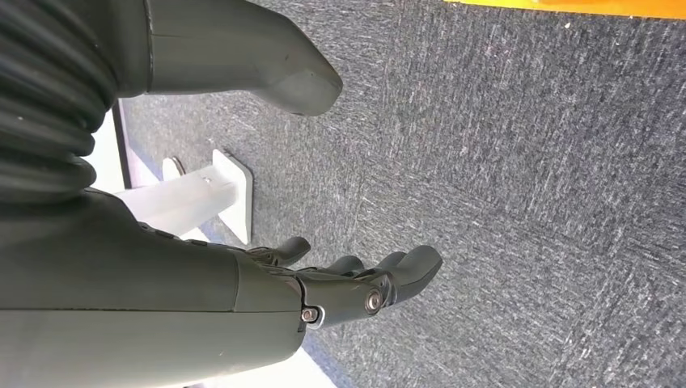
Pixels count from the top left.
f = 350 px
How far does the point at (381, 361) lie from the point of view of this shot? 930 millimeters
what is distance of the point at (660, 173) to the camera 431 millimeters
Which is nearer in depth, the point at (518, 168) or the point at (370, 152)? the point at (518, 168)
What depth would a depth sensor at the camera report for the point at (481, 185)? 611 millimeters
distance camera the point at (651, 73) 416 millimeters
